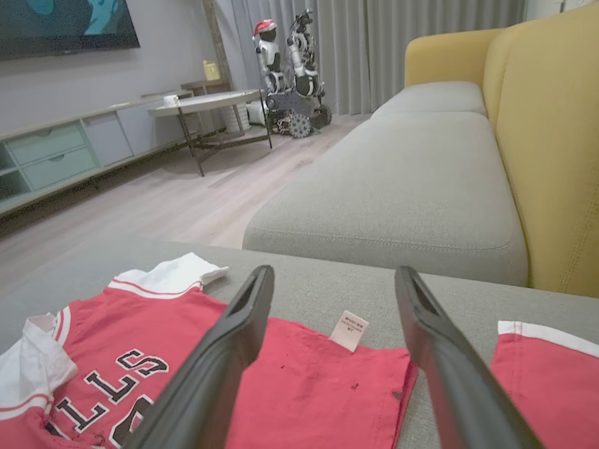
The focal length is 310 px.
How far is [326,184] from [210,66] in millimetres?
2722

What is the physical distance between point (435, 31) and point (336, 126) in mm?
1296

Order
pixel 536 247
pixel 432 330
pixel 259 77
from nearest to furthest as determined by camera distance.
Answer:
1. pixel 432 330
2. pixel 536 247
3. pixel 259 77

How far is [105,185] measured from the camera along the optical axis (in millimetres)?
2433

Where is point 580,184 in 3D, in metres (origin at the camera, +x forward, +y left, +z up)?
(0.353, -0.353, 0.052)

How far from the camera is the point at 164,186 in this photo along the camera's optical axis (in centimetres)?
219.1

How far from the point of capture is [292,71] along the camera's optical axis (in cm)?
289.4

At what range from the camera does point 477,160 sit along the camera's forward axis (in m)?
0.798

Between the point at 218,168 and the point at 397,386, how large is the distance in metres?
2.314

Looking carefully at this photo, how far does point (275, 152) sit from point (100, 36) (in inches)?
57.62

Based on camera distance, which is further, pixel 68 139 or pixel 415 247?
pixel 68 139

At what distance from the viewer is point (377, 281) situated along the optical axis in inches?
15.57

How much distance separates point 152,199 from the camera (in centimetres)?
199.0

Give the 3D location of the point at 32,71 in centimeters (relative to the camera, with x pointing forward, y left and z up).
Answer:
(207.9, 165.5, 95.1)

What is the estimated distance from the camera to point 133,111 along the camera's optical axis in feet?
7.774

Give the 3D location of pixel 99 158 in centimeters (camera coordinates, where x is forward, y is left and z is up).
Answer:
(220.2, 132.2, 43.2)

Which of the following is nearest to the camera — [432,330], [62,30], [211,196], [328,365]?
[432,330]

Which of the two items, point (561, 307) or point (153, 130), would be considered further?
point (153, 130)

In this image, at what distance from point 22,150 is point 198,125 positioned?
1.413 metres

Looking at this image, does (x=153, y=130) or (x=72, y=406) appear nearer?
(x=72, y=406)

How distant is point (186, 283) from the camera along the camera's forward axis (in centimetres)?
45.5

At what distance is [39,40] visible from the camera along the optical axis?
81.51 inches

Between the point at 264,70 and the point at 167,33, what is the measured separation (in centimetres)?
95.3
